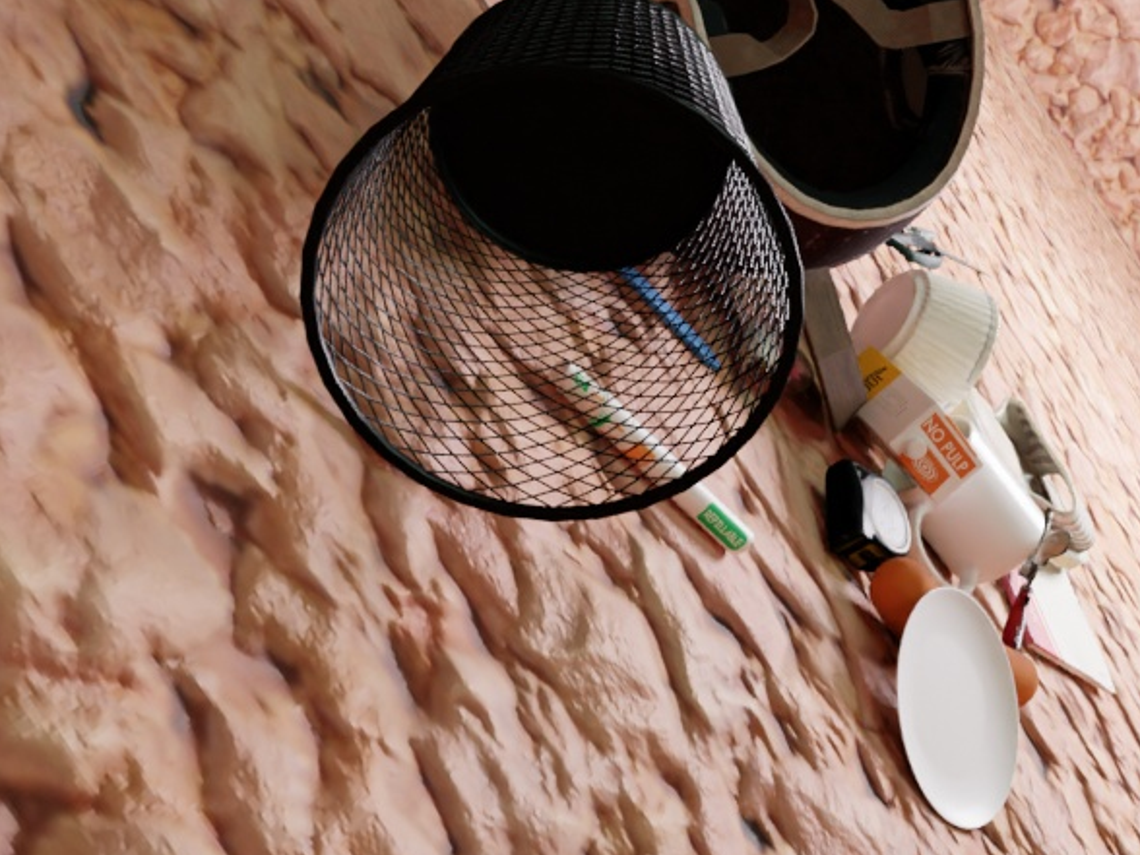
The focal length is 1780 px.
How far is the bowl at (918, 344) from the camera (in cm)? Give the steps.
Edge pixels: (853, 335), (997, 335)
Real span ≈ 10.2 cm
Span in the image = 997 - 853 = 144 px
Distance from the camera = focal length * real span / span in the image = 1780 * 10.2 / 144 = 126.1 cm
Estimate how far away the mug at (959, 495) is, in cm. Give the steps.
Edge pixels: (929, 415), (1008, 573)
Real span ≈ 11.8 cm
Span in the image = sqrt((1008 - 929)^2 + (573 - 415)^2) = 177 px
Distance from the camera = focal length * real span / span in the image = 1780 * 11.8 / 177 = 118.7 cm
